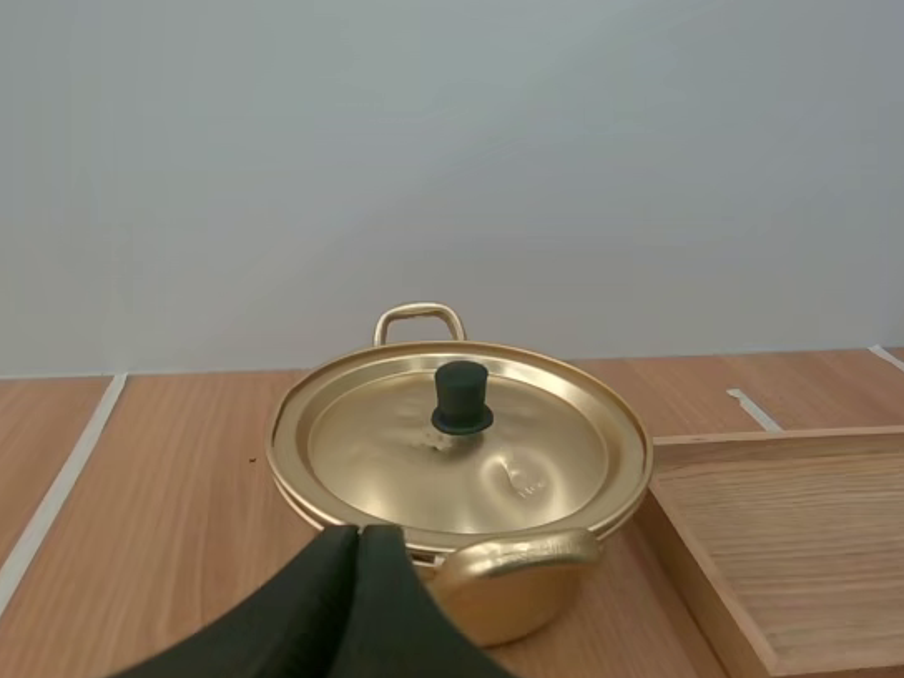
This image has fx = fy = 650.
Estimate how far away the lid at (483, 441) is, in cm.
29.6
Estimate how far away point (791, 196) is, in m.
0.47
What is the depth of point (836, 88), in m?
0.43
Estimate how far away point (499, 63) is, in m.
0.40
